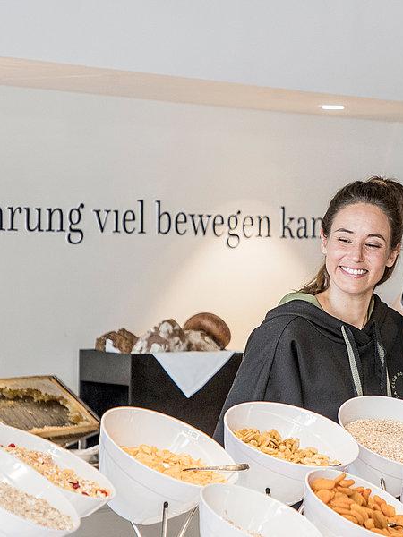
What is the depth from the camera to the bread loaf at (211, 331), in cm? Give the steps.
Edge pixels: (187, 318), (231, 340)
Physical size across the view: about 17.7 cm
Size in the image = sqrt((231 - 187)^2 + (340 - 318)^2) = 49 px
Focal length: about 1130 px
Distance from the camera = focal length * physical size / size in the image = 1130 * 17.7 / 49 = 408.2 cm
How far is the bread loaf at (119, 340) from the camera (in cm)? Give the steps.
Edge pixels: (96, 338), (136, 343)
Physical size across the view: about 14.2 cm
Size in the image = sqrt((136 - 96)^2 + (343 - 338)^2) = 40 px
Distance from the camera = focal length * physical size / size in the image = 1130 * 14.2 / 40 = 401.1 cm
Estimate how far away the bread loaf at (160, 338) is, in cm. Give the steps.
Edge pixels: (133, 349), (187, 345)
Physical size across the view: about 18.5 cm
Size in the image = sqrt((187 - 133)^2 + (349 - 345)^2) = 54 px
Distance from the camera = focal length * physical size / size in the image = 1130 * 18.5 / 54 = 387.1 cm
